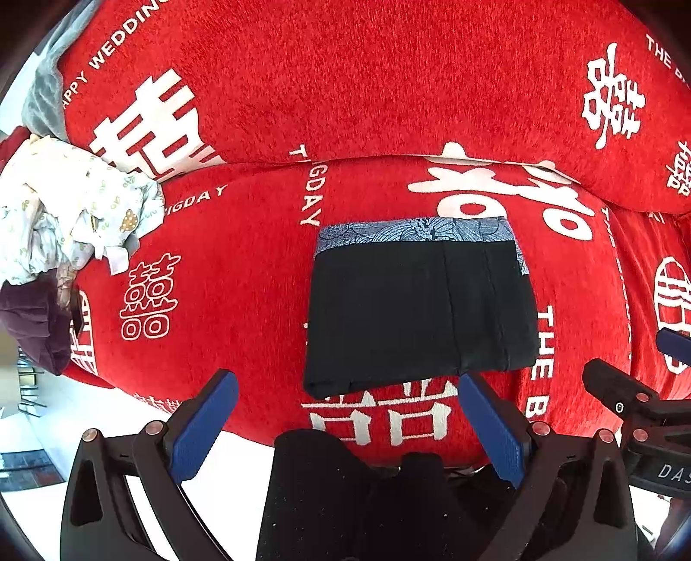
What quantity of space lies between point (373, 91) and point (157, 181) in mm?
511

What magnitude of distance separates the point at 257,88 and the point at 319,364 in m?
0.42

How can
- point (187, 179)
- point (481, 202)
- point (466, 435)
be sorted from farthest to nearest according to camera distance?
point (187, 179)
point (481, 202)
point (466, 435)

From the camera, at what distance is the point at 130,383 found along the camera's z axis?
0.41 metres

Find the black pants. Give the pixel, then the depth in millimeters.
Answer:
[415, 315], 303 millimeters

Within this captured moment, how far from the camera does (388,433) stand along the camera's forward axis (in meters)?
0.31

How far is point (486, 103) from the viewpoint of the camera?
0.936 ft

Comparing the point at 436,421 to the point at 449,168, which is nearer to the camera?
the point at 436,421

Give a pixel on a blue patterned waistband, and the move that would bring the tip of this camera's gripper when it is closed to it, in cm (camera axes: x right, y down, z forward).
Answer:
(410,231), offset (9.0, -11.3, 20.5)

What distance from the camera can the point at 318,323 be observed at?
12.68 inches

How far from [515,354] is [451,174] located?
0.30m

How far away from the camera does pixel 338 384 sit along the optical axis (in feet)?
0.98

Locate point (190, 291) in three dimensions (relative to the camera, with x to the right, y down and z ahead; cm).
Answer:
(-27.4, 0.2, 42.3)

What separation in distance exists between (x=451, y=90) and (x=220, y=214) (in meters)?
0.45

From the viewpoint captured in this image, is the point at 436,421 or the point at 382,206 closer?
the point at 436,421

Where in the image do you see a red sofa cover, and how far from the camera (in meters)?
(242, 276), 0.415 meters

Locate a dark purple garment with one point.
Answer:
[30, 324]

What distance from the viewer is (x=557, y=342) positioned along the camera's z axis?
0.922 feet

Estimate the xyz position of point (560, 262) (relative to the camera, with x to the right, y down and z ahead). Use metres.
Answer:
(0.347, -0.045, 0.317)

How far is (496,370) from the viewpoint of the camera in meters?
0.27

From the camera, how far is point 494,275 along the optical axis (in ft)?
0.98
